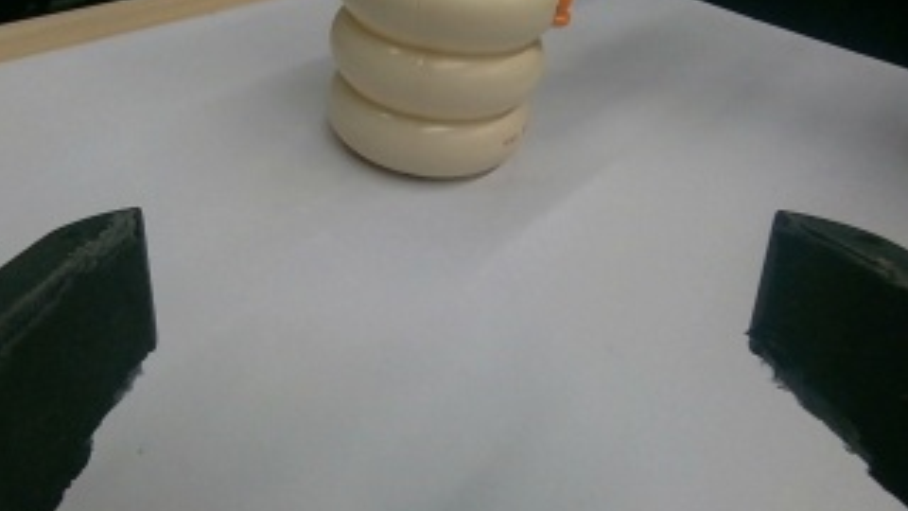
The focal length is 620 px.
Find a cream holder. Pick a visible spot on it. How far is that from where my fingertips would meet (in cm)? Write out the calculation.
Where the fingertips would meet: pixel (449, 231), depth: about 11.4 cm
Cream holder: pixel (435, 49), depth: about 25.6 cm
Forward = object depth - fingertip depth = 25.6 - 11.4 = 14.2 cm
Right of the fingertips: about 0.6 cm
Down from the fingertips: about -6.6 cm
Distance = sqrt(forward^2 + right^2 + down^2) = sqrt(14.2^2 + 0.6^2 + (-6.6)^2) = 15.7 cm
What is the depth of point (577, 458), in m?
0.20
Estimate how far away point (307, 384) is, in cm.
20.4
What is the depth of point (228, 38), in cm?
39.2
